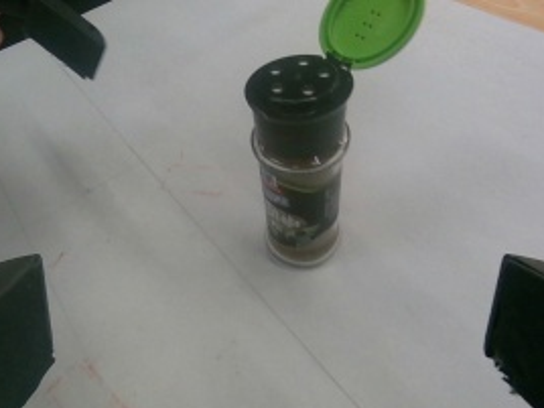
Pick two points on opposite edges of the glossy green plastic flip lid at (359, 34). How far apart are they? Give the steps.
Physical size: about 3.7 cm
Opposite edges: (319, 34), (413, 34)
Size in pixels = 413 - 319 = 94 px
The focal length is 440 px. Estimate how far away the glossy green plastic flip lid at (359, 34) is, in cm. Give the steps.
Distance from the camera = focal length * physical size / size in pixels = 440 * 3.7 / 94 = 17.3 cm
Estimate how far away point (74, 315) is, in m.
0.24
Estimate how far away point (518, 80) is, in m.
0.30
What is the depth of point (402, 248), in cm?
23.9
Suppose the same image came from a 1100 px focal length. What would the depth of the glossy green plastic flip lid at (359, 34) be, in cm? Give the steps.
Distance from the camera = focal length * physical size / size in pixels = 1100 * 3.7 / 94 = 43.3 cm
